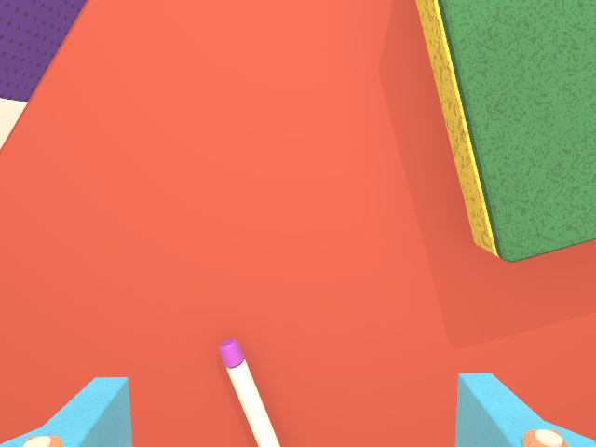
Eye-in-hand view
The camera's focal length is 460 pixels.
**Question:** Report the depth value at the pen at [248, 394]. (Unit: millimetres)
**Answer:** 184 mm

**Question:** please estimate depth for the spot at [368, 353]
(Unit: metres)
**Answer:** 0.189 m

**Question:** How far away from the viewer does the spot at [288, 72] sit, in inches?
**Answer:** 6.7 in

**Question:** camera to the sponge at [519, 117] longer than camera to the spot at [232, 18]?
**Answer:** nope

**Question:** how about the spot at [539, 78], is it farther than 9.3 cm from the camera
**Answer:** yep

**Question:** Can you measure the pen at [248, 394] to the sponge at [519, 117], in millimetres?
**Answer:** 142 mm

